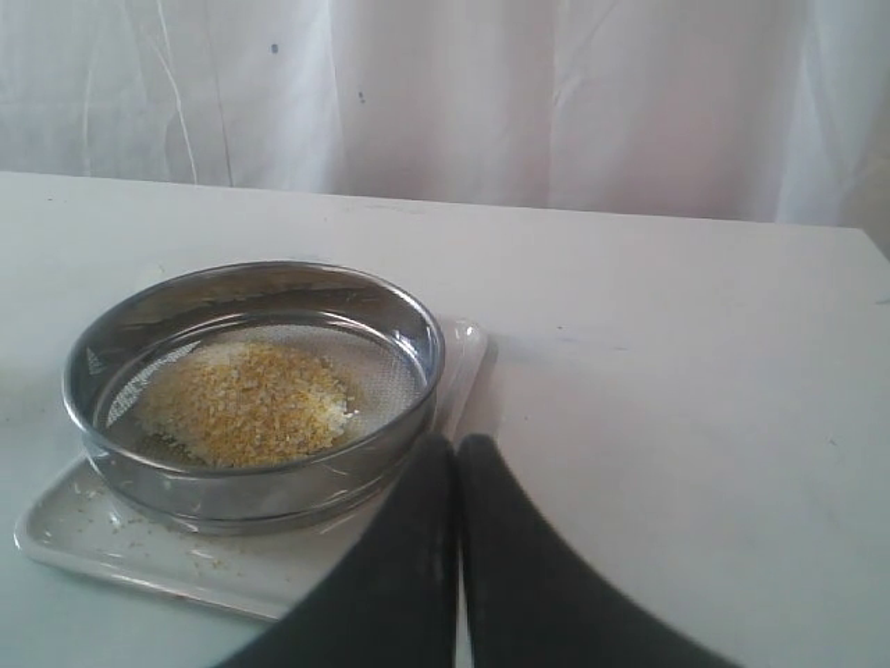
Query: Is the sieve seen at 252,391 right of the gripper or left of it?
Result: left
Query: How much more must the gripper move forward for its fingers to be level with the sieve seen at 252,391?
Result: 0.244 meters
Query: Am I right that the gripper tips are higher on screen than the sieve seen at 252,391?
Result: no
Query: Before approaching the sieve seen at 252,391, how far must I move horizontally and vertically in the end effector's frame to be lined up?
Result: left 0.106 meters, down 0.105 meters
